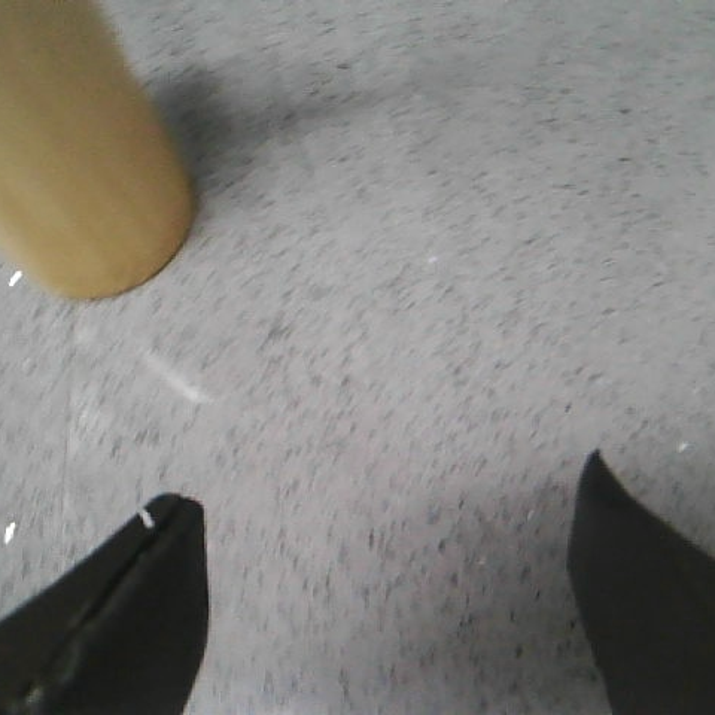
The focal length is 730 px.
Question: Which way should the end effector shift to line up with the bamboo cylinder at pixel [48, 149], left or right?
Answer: Looks like left.

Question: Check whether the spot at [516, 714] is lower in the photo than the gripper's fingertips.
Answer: Yes.

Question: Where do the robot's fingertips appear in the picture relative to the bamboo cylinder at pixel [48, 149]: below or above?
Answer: The robot's fingertips appear below the bamboo cylinder at pixel [48, 149] in the picture.

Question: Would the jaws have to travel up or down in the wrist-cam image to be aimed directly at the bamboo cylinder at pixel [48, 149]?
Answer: Head up to aim at the bamboo cylinder at pixel [48, 149].

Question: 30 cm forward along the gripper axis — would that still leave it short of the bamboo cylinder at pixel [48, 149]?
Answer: no

